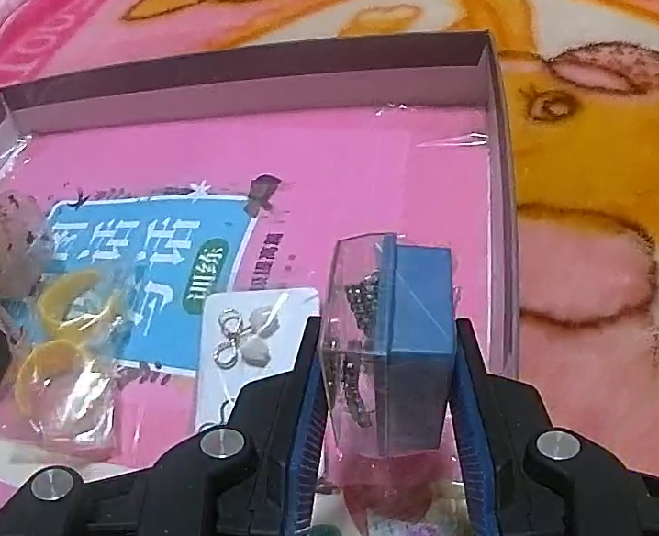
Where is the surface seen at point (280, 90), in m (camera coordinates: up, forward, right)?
(0.087, 0.268, -0.025)

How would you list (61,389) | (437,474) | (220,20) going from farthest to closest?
(220,20)
(61,389)
(437,474)

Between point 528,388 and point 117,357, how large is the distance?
0.16 m

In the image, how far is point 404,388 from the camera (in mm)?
109

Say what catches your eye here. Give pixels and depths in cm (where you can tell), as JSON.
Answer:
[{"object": "earring card", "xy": [247, 343], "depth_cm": 18.0}, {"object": "small blue-and-clear jewelry box", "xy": [394, 343]}]

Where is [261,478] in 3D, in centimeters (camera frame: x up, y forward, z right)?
(-3.2, 8.1, -1.1)

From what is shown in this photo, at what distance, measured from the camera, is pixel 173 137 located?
0.931 ft

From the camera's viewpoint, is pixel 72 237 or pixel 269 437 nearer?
pixel 269 437

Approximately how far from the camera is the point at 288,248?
0.717ft

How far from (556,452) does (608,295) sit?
12.4 centimetres

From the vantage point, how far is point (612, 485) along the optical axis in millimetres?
69

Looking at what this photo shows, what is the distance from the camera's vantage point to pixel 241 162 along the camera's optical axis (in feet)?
0.85

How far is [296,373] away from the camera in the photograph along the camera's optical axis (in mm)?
103

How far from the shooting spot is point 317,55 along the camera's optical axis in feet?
0.83

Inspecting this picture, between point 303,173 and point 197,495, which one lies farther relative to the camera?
point 303,173

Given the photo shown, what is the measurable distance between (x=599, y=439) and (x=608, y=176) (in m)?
0.11

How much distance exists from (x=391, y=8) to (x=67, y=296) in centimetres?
25.1

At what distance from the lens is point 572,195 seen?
211 millimetres
